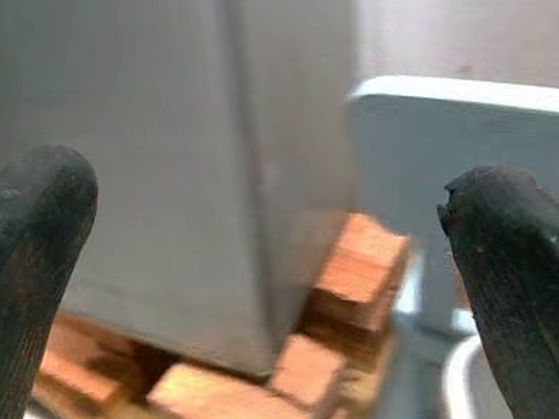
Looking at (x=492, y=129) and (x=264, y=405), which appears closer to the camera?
(x=492, y=129)

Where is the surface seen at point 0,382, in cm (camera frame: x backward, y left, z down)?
(-6.7, 3.3, 2.1)

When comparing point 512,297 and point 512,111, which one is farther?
point 512,111

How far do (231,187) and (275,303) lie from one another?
21.4 centimetres

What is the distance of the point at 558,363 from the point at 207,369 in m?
0.78

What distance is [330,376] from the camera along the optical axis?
2.621 feet

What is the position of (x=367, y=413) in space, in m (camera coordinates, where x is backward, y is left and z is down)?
(-0.942, -0.133, 0.314)

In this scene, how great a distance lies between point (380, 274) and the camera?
91.3 cm

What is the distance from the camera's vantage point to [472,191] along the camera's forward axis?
0.10 meters

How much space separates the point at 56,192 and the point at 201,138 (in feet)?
1.58

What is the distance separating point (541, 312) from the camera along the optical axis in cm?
7.9

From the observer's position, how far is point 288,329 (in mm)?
817

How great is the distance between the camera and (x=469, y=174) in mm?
102

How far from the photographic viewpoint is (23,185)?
7.7 cm

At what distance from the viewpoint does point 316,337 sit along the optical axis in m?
0.95

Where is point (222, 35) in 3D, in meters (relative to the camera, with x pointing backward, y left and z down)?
(-0.497, 0.050, -0.155)

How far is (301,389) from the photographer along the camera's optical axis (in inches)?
30.89

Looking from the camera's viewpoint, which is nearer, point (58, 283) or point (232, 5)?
point (58, 283)

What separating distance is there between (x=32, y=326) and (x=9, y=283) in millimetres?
11

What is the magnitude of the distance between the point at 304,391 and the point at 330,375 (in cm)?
4.2

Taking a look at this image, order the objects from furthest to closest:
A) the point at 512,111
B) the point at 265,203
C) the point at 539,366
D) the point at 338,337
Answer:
1. the point at 338,337
2. the point at 265,203
3. the point at 512,111
4. the point at 539,366

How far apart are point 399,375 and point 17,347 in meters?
0.78

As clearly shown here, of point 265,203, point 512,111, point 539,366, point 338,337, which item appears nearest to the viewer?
point 539,366
